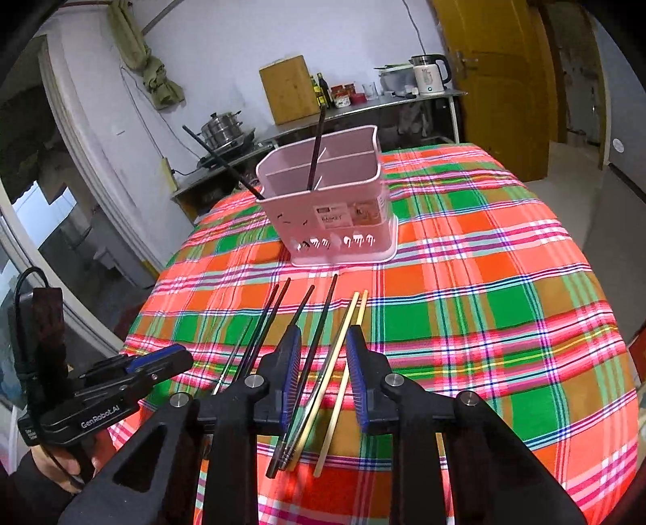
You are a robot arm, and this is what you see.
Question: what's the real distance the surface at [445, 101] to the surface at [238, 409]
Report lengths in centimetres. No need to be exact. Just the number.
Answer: 164

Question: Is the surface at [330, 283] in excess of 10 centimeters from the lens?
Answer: Yep

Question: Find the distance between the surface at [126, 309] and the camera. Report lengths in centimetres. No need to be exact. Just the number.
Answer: 191

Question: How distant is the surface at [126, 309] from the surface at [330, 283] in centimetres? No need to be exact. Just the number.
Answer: 256

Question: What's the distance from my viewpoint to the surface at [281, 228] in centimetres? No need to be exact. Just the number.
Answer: 31

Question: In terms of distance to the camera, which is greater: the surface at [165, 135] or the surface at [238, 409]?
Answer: surface at [165, 135]

